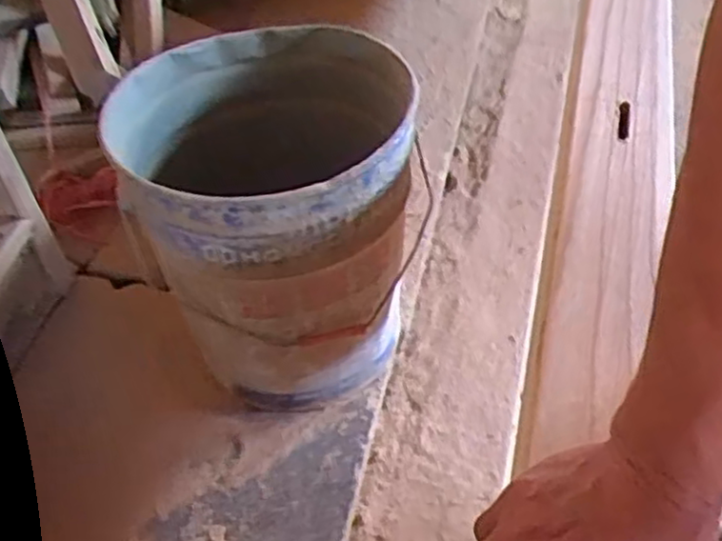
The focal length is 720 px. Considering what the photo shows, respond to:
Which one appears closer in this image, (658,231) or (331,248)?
(658,231)

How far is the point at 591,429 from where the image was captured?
43.1cm

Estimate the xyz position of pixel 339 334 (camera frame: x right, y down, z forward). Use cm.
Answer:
(-2.3, 7.0, 78.1)

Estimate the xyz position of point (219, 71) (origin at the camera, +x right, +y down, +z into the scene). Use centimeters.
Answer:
(-15.7, -22.1, 79.8)

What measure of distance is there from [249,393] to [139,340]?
0.237 metres

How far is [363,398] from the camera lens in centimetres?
88.4

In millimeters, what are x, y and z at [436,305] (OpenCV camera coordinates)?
(113, 52, 1070)

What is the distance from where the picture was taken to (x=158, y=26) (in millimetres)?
1489

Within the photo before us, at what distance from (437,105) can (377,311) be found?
579mm

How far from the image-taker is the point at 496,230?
117.0 centimetres

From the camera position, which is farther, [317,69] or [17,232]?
[17,232]

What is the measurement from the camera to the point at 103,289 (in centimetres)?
100.8

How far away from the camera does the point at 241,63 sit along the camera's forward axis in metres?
0.799

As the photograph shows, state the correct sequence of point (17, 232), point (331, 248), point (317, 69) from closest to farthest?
point (331, 248) → point (317, 69) → point (17, 232)

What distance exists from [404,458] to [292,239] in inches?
15.45

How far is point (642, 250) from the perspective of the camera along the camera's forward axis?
0.530 metres

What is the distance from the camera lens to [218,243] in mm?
647

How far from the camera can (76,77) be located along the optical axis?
1.170 m

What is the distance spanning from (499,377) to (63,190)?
0.687m

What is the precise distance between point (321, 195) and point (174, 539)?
42.5cm

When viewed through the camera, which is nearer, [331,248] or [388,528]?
[331,248]

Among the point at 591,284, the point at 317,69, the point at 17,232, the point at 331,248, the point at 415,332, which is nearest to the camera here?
the point at 591,284

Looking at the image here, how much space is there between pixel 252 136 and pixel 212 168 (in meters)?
0.061
